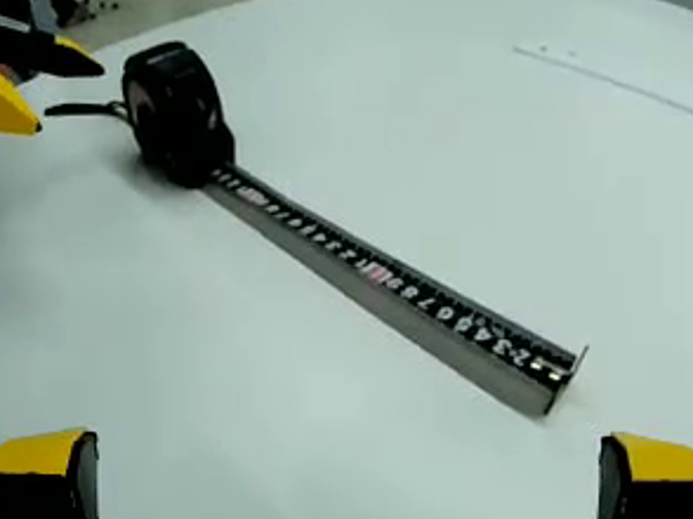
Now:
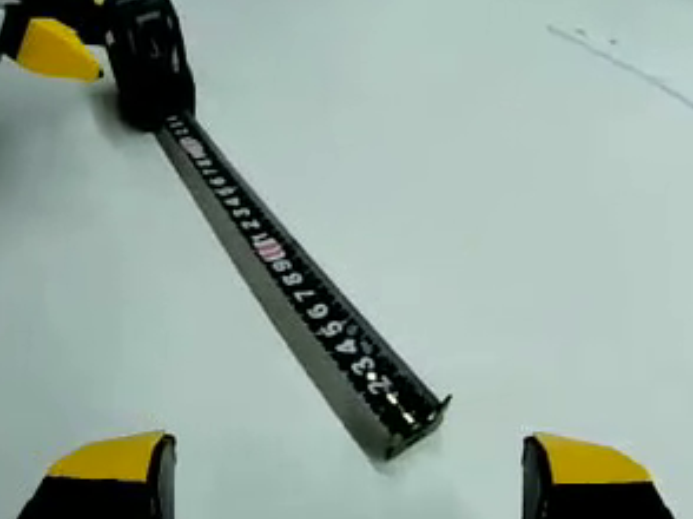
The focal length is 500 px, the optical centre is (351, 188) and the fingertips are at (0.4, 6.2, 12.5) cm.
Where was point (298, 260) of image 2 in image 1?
[407, 276]
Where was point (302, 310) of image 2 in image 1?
[432, 317]
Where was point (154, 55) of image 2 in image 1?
[197, 112]
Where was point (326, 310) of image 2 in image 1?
[452, 311]
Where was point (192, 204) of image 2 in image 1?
[273, 248]
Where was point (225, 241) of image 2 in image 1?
[328, 277]
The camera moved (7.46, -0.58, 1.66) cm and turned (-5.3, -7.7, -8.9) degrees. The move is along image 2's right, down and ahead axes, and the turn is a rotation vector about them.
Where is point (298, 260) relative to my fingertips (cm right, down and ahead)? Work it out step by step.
Match in image 1: (407, 276)
Lens distortion: small
Corrected for the turn = (407, 276) rotated by (5.3, 7.7, 8.9) degrees = (464, 243)
Shift in x = 464 − 298 = 166 px
Pixels from centre = 464 − 351 = 113 px
Depth = (focal length × move right − pixels from centre × move ahead) / shift = (500 × 7.46 − 113 × 1.66) / 166 = (3730 − 187.58) / 166 = 3542.42 / 166 = 21.3 cm
Right of the camera = (x − centre x) × depth / focal length = (298 − 351) × 21.3 / 500 = -2.3 cm
Down from the camera = (y − centre y) × depth / focal length = (260 − 188) × 21.3 / 500 = 3.1 cm
From the fingertips = (right, down, depth) − fingertips = (-2.3, 3.1, 21.3) − (0.4, 6.2, 12.5) = (-2.7, -3.1, 8.8) cm
If I closed now, would that point be between the fingertips? no
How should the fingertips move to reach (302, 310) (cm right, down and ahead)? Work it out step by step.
Match in image 1: (432, 317)
Lens distortion: small
Corrected for the turn = (432, 317) rotated by (5.3, 7.7, 8.9) degrees = (482, 288)
Shift in x = 482 − 302 = 180 px
Pixels from centre = 482 − 351 = 131 px
Depth = (focal length × move right − pixels from centre × move ahead) / shift = (500 × 7.46 − 131 × 1.66) / 180 = (3730 − 217.46) / 180 = 3512.54 / 180 = 19.5 cm
Right of the camera ≈ -2.0 cm
Down from the camera ≈ 4.9 cm
From the fingertips = (right, down, depth) − fingertips = (-2.0, 4.9, 19.5) − (0.4, 6.2, 12.5) = (-2.4, -1.3, 7.0) cm
If I closed now, would that point be between the fingertips? no
